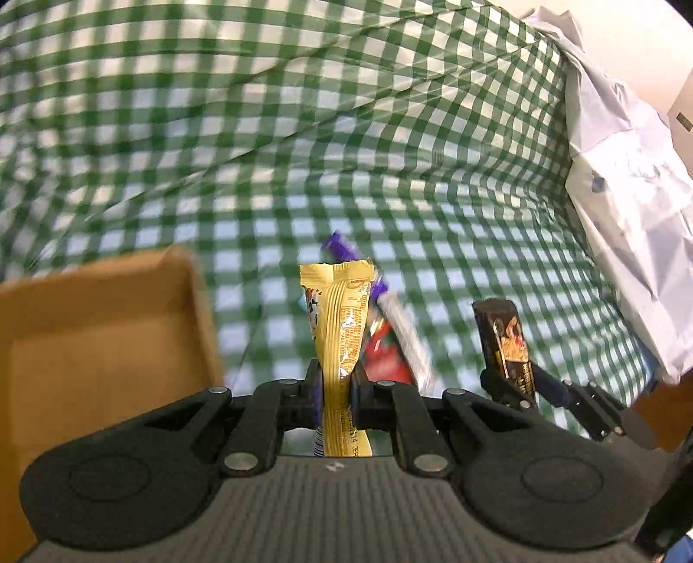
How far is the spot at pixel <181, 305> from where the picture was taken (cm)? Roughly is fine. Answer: 32
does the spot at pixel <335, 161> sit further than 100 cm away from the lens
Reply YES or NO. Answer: NO.
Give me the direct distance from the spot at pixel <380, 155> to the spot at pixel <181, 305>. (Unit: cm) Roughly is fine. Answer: 43
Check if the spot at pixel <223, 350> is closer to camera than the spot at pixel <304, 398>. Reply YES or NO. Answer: NO.
